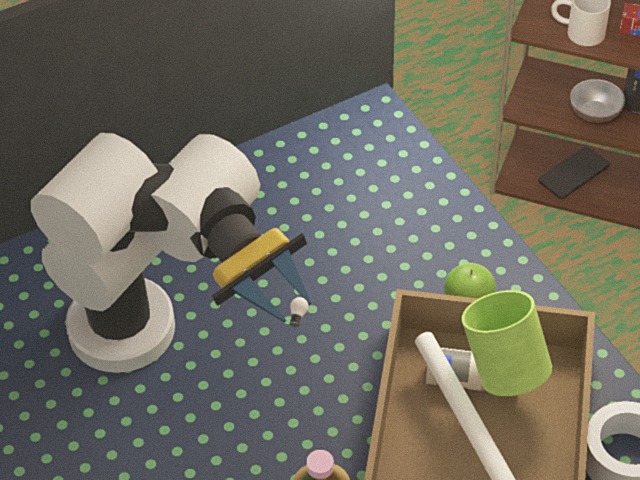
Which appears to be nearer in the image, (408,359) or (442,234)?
(408,359)

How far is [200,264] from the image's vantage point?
2.09 meters

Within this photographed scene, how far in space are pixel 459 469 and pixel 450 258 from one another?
34.5cm

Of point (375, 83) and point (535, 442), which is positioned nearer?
point (535, 442)

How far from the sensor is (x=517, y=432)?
1.89 meters

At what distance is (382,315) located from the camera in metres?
2.02

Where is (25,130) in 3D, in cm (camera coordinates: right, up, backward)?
(-39.7, 14.8, -199.2)

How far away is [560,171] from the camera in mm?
3138

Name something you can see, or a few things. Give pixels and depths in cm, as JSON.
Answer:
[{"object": "mug", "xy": [508, 348], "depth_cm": 179.5}]

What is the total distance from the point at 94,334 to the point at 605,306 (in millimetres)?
1293

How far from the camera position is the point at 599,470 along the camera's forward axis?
182.1 cm

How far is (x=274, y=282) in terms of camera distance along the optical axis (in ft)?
6.77

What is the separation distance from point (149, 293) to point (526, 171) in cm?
134.2

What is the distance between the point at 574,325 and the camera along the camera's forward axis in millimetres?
1938

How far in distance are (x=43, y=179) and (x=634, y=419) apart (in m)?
0.87

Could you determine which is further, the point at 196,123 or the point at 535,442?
the point at 196,123

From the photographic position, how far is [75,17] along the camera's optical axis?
190.2cm

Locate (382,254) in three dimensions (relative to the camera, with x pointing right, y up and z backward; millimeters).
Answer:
(88, -21, -2090)
